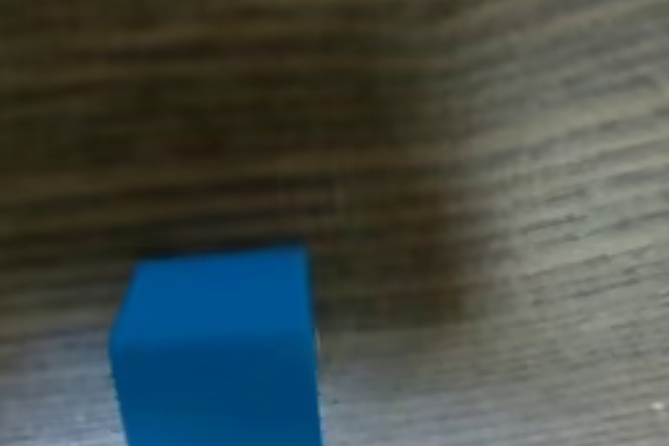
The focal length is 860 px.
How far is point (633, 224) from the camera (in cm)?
12.8
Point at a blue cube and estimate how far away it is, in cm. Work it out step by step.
Position in the image: (219, 381)
Edge pixels: (114, 388), (315, 368)
Size in the image = √((315 - 114)² + (388 - 368)²) = 202 px
Physical size ≈ 2.5 cm
Depth = focal length × physical size / size in the image = 860 × 2.5 / 202 = 10.6 cm
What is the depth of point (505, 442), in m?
0.14
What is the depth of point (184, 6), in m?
0.12
